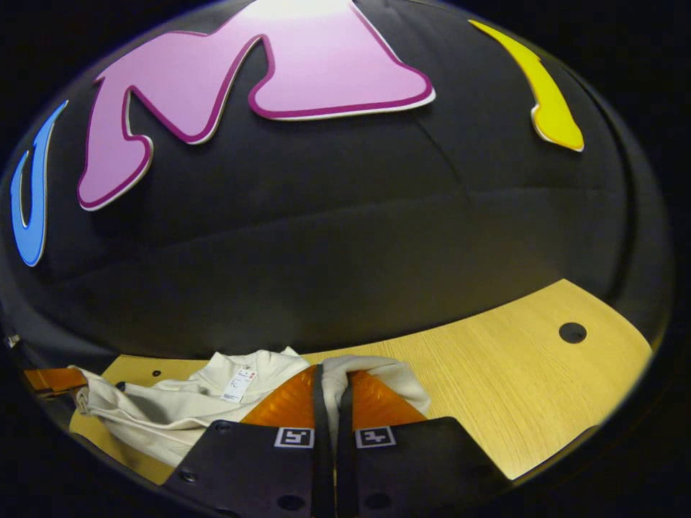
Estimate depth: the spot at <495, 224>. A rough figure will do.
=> 23 centimetres from the camera.
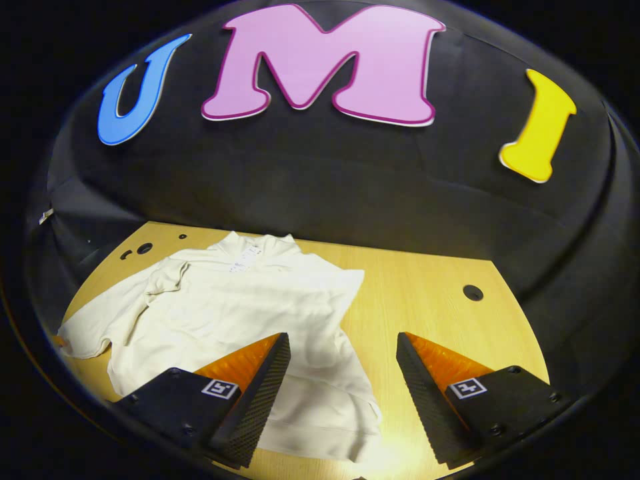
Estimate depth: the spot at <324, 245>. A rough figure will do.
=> 52 centimetres from the camera.
